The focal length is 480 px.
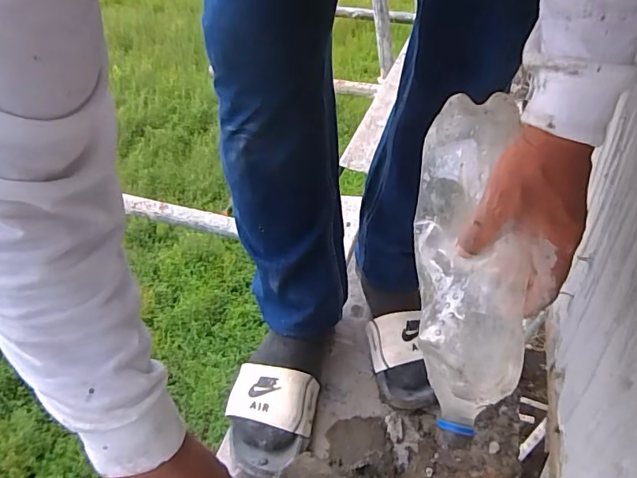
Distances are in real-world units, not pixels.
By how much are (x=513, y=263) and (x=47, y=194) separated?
12.91 inches

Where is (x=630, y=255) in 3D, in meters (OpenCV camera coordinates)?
(0.312, 0.016, 0.482)

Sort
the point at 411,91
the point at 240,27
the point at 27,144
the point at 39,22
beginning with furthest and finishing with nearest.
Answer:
the point at 411,91 > the point at 240,27 > the point at 27,144 > the point at 39,22

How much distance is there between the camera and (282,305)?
2.118 ft

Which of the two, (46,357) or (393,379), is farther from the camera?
(393,379)

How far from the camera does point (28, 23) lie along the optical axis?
204 mm

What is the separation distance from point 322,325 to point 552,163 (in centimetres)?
41.0

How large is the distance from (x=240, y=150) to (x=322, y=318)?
26.8 cm

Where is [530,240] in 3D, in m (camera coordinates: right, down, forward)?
(0.162, 0.002, 0.368)

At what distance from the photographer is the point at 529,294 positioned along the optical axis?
386 mm

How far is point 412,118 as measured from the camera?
0.599 m

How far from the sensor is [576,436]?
566 millimetres

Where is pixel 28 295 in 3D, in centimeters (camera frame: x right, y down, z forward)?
(-16.7, 3.3, 27.8)

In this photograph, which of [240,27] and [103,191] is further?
[240,27]

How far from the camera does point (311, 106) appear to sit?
0.531 metres

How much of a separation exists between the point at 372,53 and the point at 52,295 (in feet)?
5.192

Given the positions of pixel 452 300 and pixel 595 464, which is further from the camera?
pixel 595 464

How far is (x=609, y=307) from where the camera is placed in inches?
20.77

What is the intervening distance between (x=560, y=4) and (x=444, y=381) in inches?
11.27

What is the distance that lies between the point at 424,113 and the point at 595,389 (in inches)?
14.37

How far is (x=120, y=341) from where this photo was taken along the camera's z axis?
0.327 metres

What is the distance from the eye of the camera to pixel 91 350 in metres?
0.313

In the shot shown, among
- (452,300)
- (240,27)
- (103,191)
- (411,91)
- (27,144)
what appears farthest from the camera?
(411,91)
